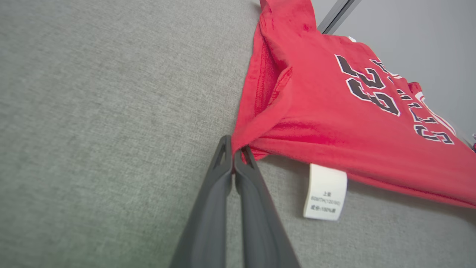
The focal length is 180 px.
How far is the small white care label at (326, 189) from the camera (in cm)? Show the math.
Physical size: about 3.2 cm
Endpoints: (322, 219), (329, 168)
Size in the image = sqrt((329 - 322)^2 + (219 - 168)^2) = 51 px
Depth = focal length * physical size / size in the image = 180 * 3.2 / 51 = 11.3 cm
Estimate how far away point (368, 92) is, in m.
0.229
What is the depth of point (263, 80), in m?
0.164
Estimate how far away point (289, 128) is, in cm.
13.3
